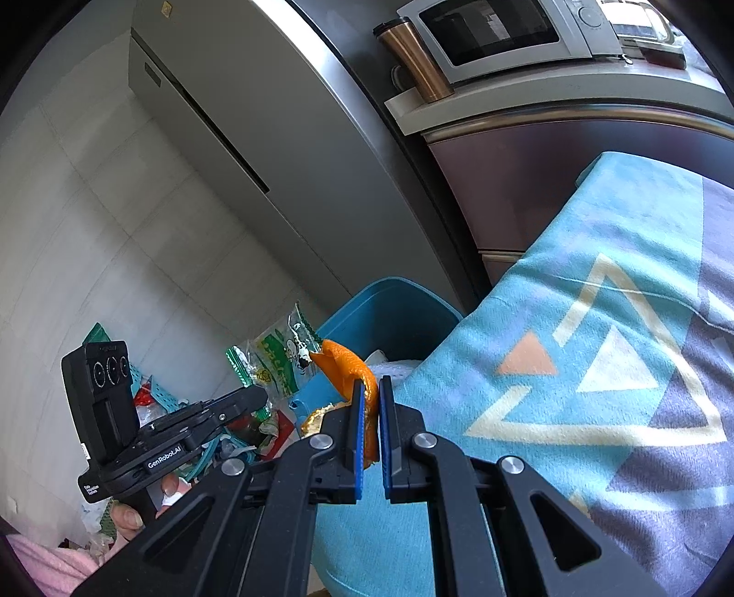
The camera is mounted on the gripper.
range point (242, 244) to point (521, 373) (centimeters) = 130.4
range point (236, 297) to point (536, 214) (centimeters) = 121.6
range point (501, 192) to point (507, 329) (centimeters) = 44.4
